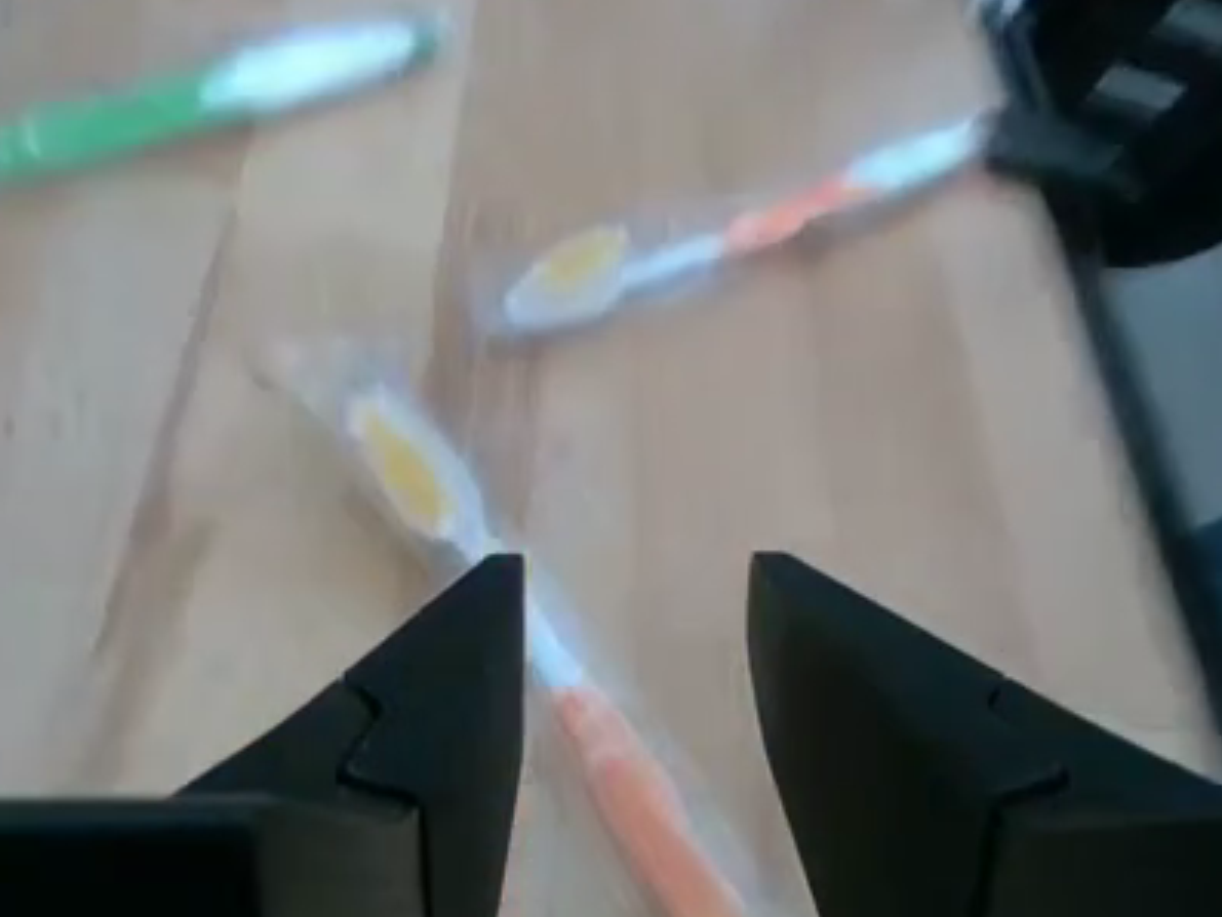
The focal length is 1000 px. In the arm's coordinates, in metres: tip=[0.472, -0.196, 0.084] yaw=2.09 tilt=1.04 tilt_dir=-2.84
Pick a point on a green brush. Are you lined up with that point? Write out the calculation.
Green brush: pixel (10, 143)
Going straight down, the gripper lands at: (457, 779)
Gap right in the image ≈ -0.102 m
Gap up in the image ≈ 0.112 m
Image right, in the arm's axes = (cos(yaw), sin(yaw)) = (cos(2.09), sin(2.09)) = (-0.496, 0.868)
Image up, in the arm's axes = (-sin(yaw), cos(yaw)) = (-0.868, -0.496)
Move = gap right · image right + gap up · image up = -0.102 · (-0.496, 0.868) + 0.112 · (-0.868, -0.496) = (-0.047, -0.144) m
Target = tip + move = (0.472, -0.196) + (-0.047, -0.144) = (0.425, -0.340) m
Distance to move = √((-0.047)² + (-0.144)²) = 0.151 m
Lined up (within 0.02 m)? 0.151 ≥ 0.02, so no
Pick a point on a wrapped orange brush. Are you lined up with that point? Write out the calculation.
Wrapped orange brush: pixel (410, 475)
Going straight down, the gripper lands at: (457, 779)
Gap right in the image ≈ -0.013 m
Gap up in the image ≈ 0.056 m
Image right, in the arm's axes = (cos(yaw), sin(yaw)) = (cos(2.09), sin(2.09)) = (-0.496, 0.868)
Image up, in the arm's axes = (-sin(yaw), cos(yaw)) = (-0.868, -0.496)
Move = gap right · image right + gap up · image up = -0.013 · (-0.496, 0.868) + 0.056 · (-0.868, -0.496) = (-0.042, -0.039) m
Target = tip + move = (0.472, -0.196) + (-0.042, -0.039) = (0.430, -0.235) m
Distance to move = √((-0.042)² + (-0.039)²) = 0.057 m
Lined up (within 0.02 m)? 0.057 ≥ 0.02, so no
